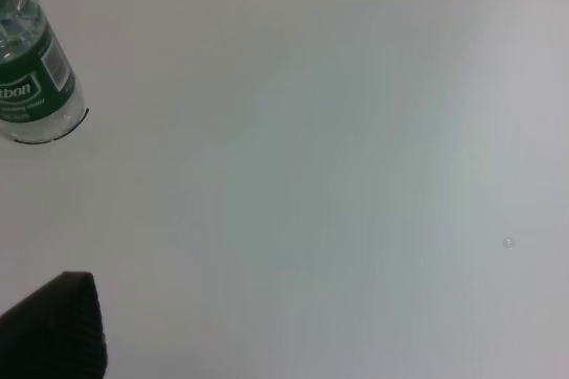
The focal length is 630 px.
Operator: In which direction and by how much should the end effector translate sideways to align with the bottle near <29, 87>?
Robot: Left by 19.0 centimeters
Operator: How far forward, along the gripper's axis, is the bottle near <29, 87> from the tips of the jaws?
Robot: 28.3 centimeters
